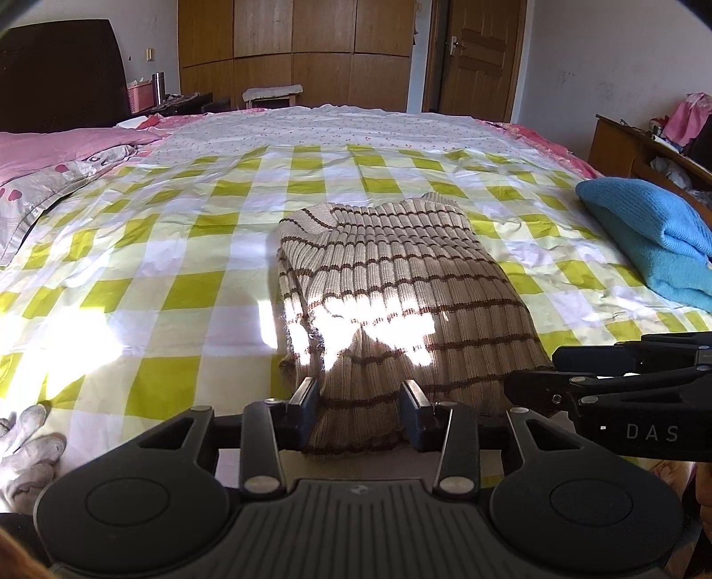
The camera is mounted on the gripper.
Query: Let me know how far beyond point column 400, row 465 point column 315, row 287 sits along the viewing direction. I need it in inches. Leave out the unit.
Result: 1.2
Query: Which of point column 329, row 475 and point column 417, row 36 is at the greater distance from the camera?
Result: point column 417, row 36
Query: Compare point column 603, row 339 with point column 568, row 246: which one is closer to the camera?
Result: point column 603, row 339
